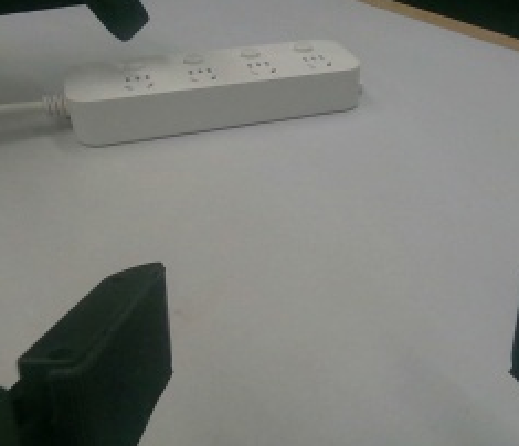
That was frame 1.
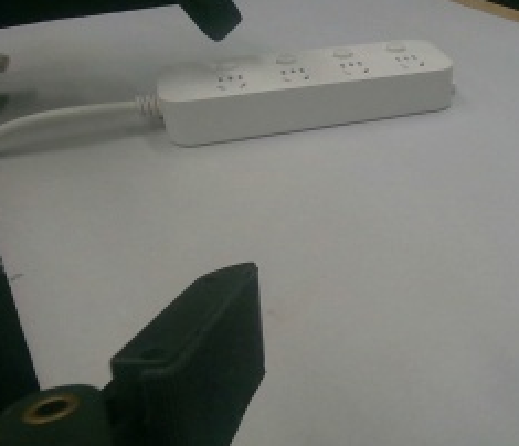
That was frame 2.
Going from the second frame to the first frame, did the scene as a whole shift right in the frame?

No.

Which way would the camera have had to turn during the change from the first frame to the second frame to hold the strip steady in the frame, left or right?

Right.

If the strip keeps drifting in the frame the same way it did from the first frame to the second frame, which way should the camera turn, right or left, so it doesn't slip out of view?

Right.

